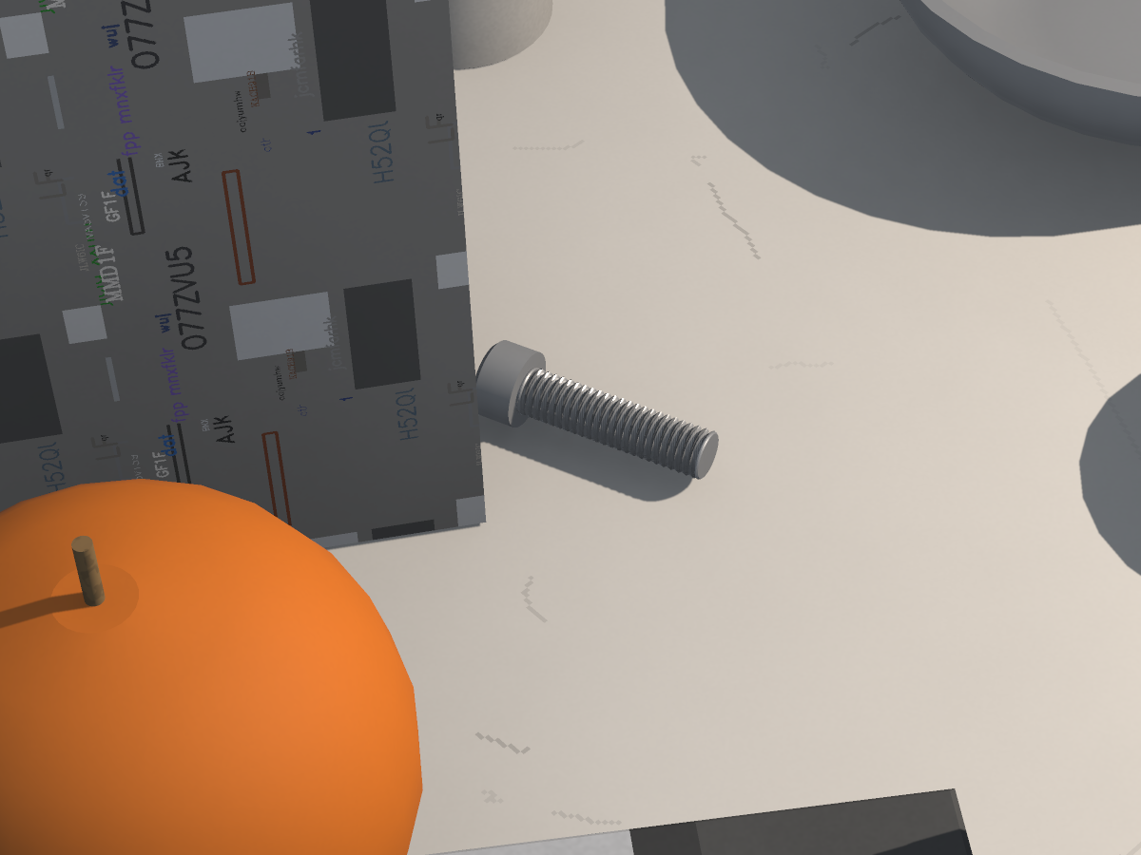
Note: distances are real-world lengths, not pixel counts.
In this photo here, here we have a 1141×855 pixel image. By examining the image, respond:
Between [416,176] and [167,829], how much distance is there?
0.323 feet

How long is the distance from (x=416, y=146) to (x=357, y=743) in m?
0.08

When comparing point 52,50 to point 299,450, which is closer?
point 52,50

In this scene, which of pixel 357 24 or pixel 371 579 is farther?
pixel 371 579

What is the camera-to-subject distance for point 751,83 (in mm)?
516

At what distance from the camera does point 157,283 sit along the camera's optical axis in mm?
400

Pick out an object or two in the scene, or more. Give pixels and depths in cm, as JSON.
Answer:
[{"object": "bolt", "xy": [587, 411], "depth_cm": 45.3}]

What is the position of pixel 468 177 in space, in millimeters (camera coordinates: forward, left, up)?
(502, 17, 42)

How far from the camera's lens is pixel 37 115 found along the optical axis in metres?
0.38

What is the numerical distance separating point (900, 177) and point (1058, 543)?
83 mm

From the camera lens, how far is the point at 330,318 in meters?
0.41

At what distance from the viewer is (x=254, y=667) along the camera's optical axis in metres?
0.35

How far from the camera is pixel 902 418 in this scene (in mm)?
462

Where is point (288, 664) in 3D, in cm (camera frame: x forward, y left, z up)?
(35.5, 3.4, -2.8)

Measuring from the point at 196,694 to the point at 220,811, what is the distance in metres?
0.01

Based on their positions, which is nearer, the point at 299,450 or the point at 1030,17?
the point at 299,450

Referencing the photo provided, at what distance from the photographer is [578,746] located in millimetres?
422

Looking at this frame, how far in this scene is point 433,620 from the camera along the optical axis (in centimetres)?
43.8
